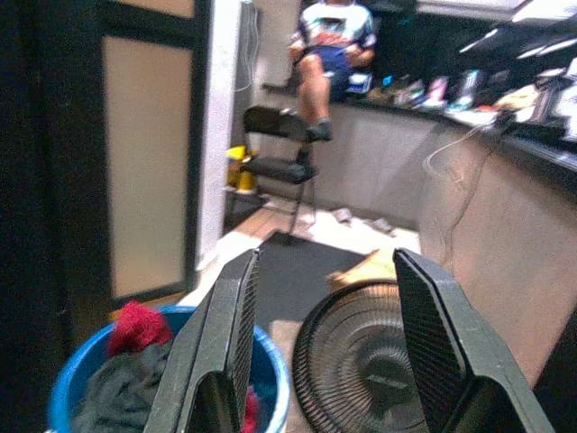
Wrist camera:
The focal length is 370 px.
Pixel (507, 144) is how far from the camera? [cm] Round it. Write numbers in words.
One hundred one centimetres.
What's the distance to pixel (384, 311) from the camera position? [cm] Round it. Write numbers in words.
Sixty-one centimetres.
what's the real distance pixel (80, 403) to pixel (384, 311)
[cm] Round it. Write numbers in words.
Forty-seven centimetres.
